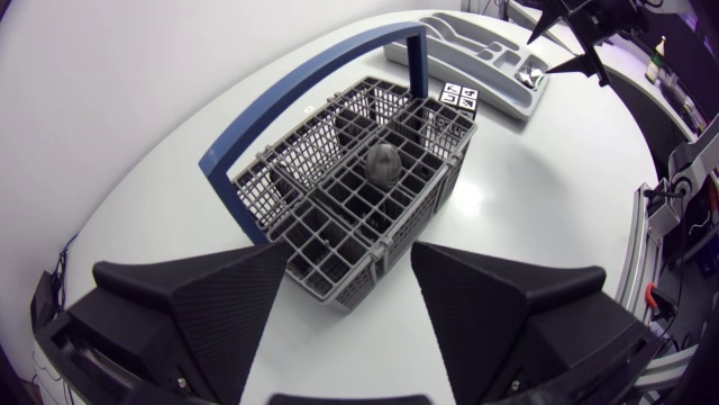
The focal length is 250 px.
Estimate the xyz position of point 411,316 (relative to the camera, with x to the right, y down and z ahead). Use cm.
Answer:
(6.8, 14.5, 24.5)

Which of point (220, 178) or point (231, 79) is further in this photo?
point (231, 79)

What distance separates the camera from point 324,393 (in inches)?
8.08

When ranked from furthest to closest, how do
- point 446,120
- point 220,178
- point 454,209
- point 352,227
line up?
point 454,209 → point 446,120 → point 352,227 → point 220,178

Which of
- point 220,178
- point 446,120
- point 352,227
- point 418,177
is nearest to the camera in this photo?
point 220,178

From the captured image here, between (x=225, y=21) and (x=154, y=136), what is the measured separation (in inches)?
12.95

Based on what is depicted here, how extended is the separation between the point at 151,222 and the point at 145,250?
5.7cm

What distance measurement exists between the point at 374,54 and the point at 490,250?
1.614 feet

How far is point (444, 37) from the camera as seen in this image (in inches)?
21.98

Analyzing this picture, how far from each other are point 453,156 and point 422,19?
1.754ft

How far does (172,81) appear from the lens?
17.97 inches

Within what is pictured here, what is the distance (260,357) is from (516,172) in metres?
0.425

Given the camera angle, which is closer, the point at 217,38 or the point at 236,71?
the point at 217,38

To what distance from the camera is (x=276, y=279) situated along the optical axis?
0.092m

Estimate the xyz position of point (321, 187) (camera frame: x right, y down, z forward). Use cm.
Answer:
(-2.2, 0.3, 20.9)

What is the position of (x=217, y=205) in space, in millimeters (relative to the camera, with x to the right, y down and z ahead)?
(-208, 34, 366)

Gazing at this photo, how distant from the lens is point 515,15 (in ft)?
2.882

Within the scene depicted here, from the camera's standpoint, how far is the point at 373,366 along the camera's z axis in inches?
8.61

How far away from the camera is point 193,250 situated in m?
0.326

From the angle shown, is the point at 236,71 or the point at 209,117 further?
the point at 236,71

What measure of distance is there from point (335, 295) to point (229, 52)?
0.612 meters

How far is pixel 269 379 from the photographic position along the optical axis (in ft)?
0.713

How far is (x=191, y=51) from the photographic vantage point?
17.64 inches
